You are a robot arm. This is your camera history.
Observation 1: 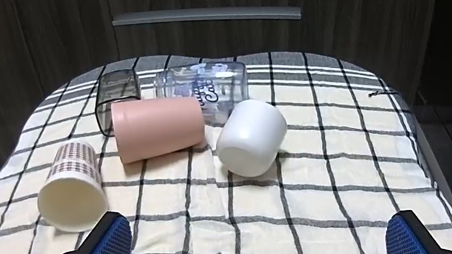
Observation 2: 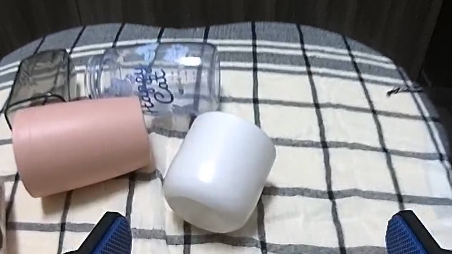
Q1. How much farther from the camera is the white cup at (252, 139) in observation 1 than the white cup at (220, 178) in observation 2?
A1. 6 inches

